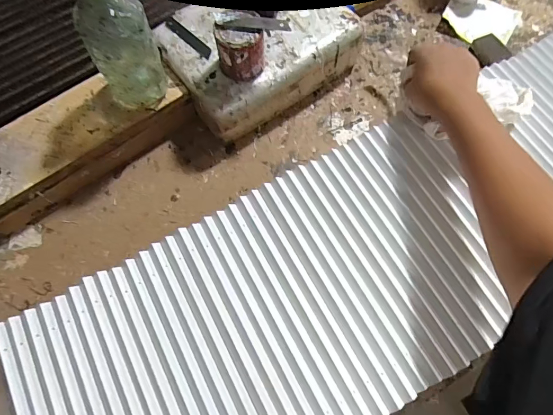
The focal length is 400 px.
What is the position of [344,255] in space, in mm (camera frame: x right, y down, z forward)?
(81, 57, 469)

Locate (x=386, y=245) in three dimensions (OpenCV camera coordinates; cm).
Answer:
(13.2, 4.5, 47.2)

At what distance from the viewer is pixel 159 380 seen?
418mm

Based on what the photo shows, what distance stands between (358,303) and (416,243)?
10.1cm

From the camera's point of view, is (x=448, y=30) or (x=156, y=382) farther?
(x=448, y=30)

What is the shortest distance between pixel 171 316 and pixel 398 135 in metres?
0.36

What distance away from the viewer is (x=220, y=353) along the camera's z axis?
432 mm

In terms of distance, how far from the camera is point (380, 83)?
2.173 feet

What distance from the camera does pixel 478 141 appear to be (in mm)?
394

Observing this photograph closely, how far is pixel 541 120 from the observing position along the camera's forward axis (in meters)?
0.53

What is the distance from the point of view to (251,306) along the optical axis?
452 millimetres

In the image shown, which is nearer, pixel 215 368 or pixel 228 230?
pixel 215 368

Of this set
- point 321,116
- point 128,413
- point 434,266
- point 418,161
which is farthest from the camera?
point 321,116

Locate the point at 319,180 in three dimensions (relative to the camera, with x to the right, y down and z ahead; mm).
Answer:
(54, -34, 503)

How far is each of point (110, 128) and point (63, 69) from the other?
0.13 m

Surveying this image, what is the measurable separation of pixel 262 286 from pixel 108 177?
0.29 metres

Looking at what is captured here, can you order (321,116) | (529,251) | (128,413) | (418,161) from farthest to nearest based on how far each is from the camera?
(321,116)
(418,161)
(128,413)
(529,251)

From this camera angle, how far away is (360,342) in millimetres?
435

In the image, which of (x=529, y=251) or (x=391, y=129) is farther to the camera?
(x=391, y=129)

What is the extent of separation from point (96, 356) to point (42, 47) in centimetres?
45.1

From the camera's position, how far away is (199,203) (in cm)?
59.1

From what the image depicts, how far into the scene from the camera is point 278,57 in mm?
560

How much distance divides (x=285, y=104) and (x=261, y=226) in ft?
0.76
